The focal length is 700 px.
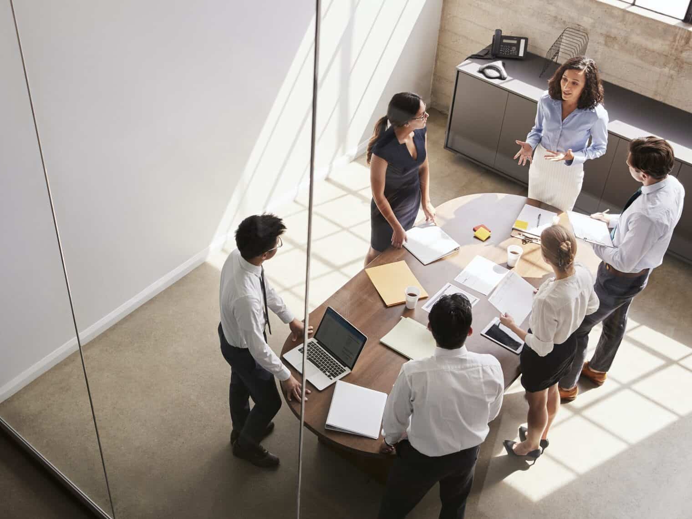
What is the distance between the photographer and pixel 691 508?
3.45 metres

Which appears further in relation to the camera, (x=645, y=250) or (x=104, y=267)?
(x=645, y=250)

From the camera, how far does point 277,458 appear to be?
2.36m

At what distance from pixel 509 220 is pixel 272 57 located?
2040 mm

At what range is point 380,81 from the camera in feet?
8.10

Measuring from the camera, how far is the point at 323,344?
2.45 m

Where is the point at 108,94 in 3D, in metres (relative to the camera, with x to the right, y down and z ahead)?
(-0.83, -0.57, 2.45)

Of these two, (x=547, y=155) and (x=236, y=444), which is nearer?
(x=236, y=444)

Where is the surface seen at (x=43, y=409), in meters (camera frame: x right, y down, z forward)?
(-1.28, 0.64, 2.99)

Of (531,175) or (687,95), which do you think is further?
(687,95)

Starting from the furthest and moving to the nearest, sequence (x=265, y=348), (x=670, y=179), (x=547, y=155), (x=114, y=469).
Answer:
(x=547, y=155) > (x=670, y=179) > (x=114, y=469) > (x=265, y=348)

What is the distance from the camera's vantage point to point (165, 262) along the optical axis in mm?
2492

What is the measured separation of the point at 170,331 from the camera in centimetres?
249

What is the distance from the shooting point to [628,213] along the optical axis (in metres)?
3.30

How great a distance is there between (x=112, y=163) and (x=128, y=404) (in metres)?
0.88

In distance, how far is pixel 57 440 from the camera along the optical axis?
3036 mm

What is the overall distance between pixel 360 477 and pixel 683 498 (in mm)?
1868

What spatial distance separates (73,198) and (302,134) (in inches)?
42.1

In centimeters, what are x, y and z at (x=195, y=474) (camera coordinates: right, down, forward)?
(-53, 76, 247)

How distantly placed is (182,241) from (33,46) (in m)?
0.79

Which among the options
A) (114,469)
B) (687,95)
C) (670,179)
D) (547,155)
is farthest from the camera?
(687,95)

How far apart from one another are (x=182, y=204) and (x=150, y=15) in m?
0.64

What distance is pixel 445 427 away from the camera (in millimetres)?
2518
